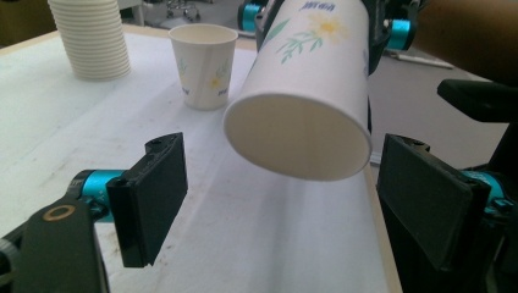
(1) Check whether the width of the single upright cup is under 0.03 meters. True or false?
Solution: False
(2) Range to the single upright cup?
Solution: Its depth is about 0.274 meters.
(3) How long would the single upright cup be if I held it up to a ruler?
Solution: That's around 0.097 meters.
